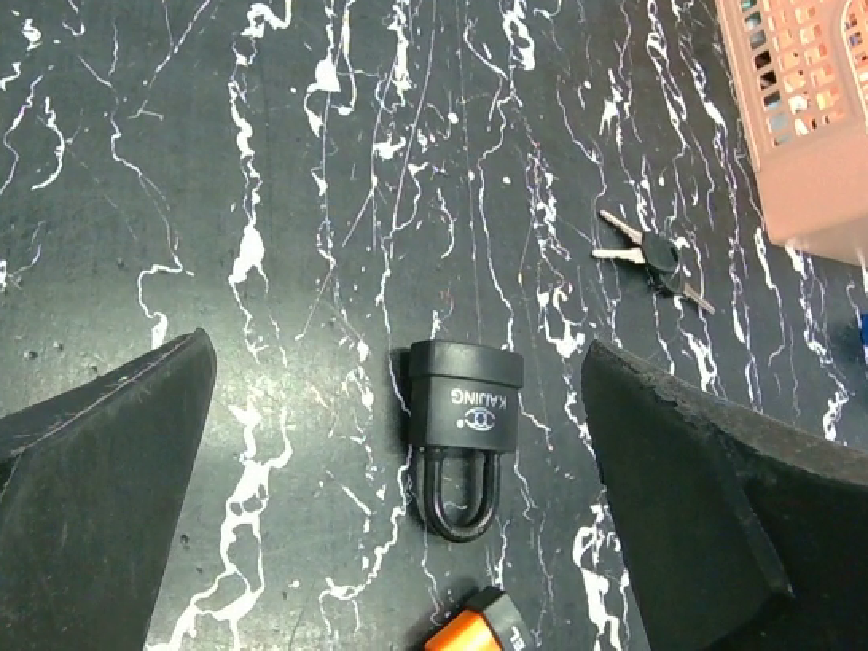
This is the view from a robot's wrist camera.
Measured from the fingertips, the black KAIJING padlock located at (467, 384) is 0.144 m away.
